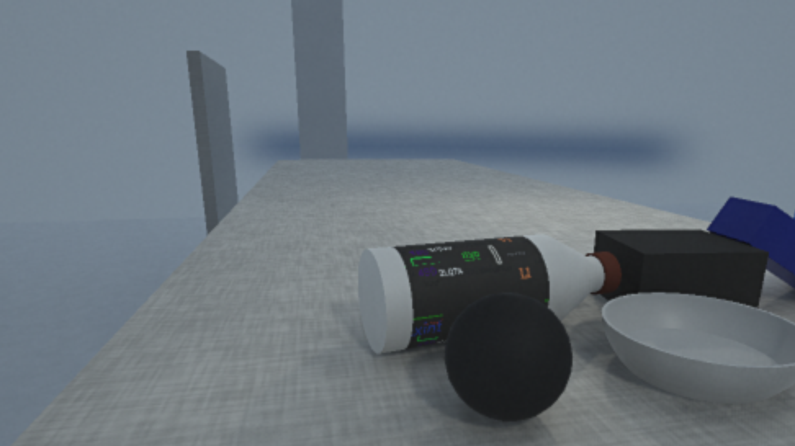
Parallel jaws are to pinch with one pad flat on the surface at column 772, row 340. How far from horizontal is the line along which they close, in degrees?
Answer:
27
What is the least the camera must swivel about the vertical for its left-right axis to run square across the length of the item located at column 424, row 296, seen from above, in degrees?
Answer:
72
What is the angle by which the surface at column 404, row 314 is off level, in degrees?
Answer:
88
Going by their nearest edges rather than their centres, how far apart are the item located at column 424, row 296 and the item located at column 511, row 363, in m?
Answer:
0.03
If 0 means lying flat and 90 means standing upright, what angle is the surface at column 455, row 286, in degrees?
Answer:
65
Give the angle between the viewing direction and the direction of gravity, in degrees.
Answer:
79
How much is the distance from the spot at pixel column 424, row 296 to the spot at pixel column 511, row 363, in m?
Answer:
0.08
